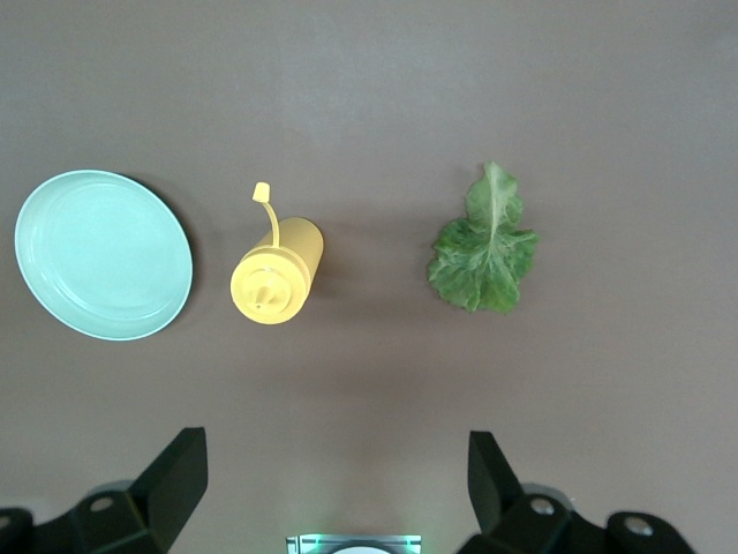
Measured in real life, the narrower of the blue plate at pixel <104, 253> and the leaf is the leaf.
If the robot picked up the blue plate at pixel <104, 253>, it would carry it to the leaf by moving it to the right in the frame.
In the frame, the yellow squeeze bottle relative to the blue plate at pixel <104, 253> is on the right.
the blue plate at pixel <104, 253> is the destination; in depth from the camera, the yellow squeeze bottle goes farther
